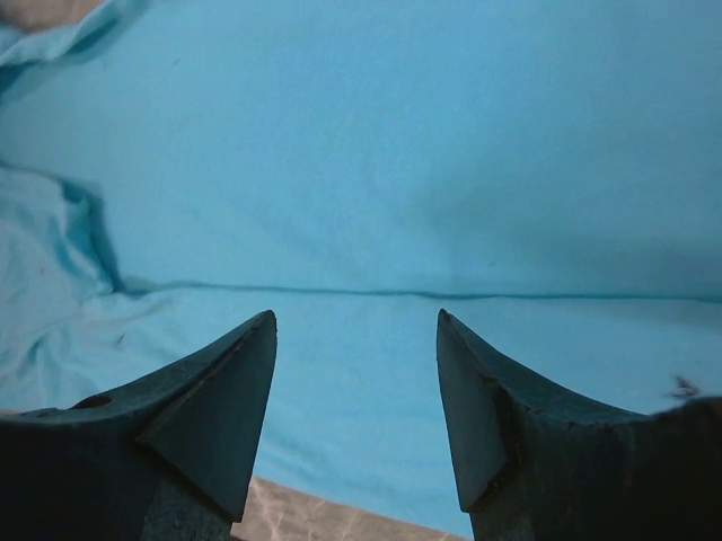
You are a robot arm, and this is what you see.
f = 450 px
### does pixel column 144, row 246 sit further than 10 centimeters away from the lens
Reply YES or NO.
YES

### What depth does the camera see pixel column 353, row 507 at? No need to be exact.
It's 28 centimeters away.

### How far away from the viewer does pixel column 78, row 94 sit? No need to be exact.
26 centimeters from the camera.

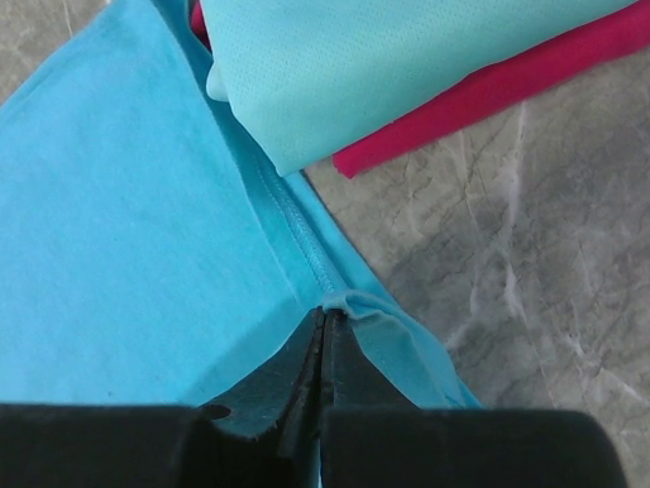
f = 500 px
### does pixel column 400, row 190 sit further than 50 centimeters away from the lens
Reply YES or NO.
NO

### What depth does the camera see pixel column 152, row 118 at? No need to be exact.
It's 22 centimeters away.

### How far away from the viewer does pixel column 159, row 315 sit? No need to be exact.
23 centimeters from the camera.

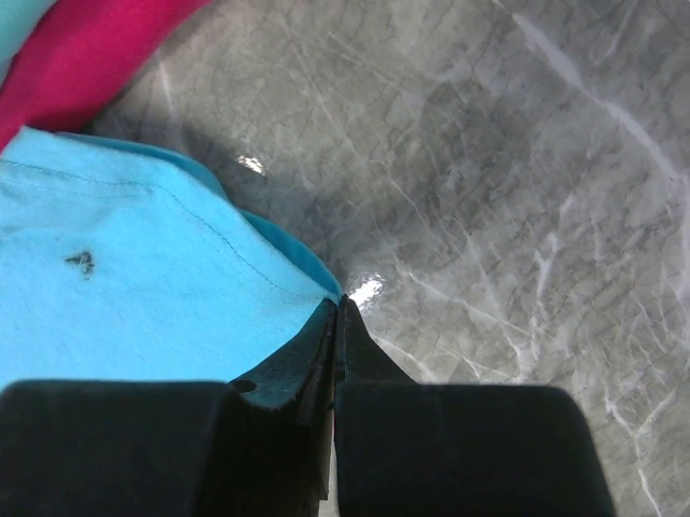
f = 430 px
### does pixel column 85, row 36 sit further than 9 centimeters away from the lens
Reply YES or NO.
YES

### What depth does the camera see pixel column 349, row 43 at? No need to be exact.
It's 14 centimeters away.

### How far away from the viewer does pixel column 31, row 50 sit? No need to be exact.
12 centimeters from the camera.

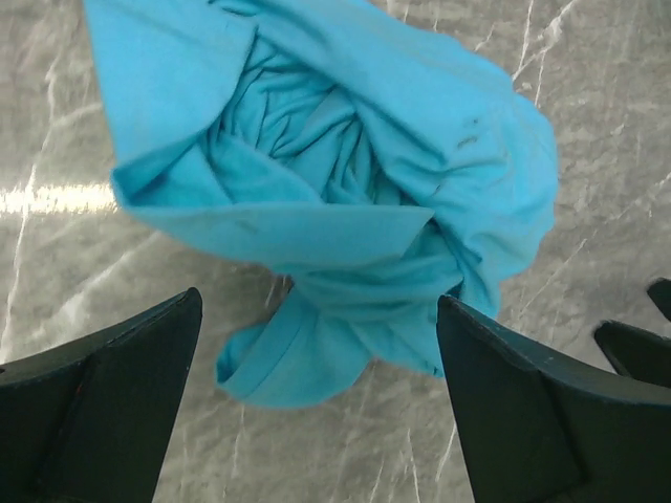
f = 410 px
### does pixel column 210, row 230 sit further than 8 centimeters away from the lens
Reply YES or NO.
YES

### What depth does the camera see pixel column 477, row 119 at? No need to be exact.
It's 21 centimeters away.

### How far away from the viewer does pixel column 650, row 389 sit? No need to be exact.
7 centimeters from the camera.

